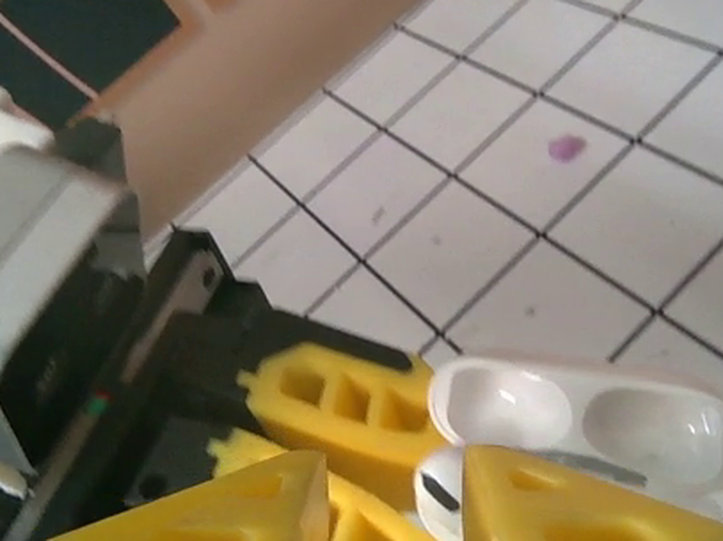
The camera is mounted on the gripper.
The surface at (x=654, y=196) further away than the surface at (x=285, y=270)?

No

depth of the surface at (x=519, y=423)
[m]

About 0.144 meters

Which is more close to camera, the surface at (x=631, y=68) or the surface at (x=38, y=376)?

The surface at (x=38, y=376)

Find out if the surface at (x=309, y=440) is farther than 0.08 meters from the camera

Yes

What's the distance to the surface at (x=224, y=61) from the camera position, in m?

About 0.705 meters

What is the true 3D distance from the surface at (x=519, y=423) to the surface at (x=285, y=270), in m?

About 0.453 meters

